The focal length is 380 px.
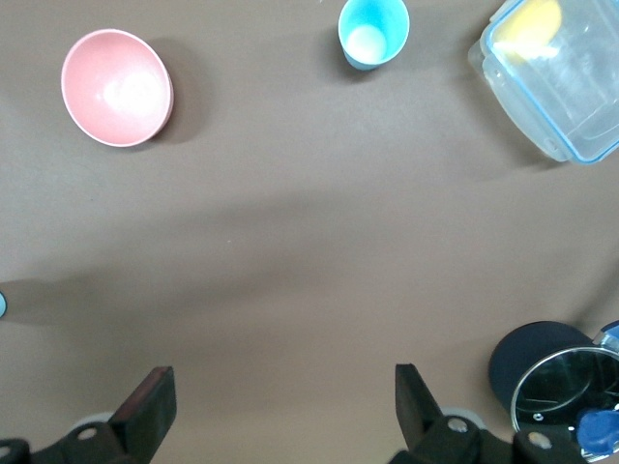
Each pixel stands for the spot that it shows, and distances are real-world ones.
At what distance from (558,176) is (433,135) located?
7.13 inches

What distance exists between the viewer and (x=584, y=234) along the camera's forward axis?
52.2 cm

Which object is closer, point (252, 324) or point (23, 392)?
point (252, 324)

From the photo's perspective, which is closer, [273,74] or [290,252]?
[273,74]

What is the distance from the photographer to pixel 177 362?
58.9 cm

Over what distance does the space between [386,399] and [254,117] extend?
0.471m

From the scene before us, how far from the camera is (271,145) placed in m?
0.512

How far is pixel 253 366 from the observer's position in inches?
23.05

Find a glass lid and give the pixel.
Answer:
(555,382)

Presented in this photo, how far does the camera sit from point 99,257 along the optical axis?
0.556 meters

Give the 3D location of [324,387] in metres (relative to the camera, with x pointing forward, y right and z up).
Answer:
(0.589, 0.020, -0.243)

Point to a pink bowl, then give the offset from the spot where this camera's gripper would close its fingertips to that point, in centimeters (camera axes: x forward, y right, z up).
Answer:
[116, 87], offset (32.8, -24.8, 25.3)

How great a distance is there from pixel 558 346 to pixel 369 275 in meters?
0.260

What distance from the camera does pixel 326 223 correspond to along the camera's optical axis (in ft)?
1.745

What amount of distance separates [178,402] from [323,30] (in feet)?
1.963

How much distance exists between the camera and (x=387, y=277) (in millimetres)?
546

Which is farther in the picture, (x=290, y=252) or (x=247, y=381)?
(x=247, y=381)

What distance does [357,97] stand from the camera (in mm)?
494

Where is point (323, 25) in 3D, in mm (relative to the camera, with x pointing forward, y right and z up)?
(477, 15, 267)
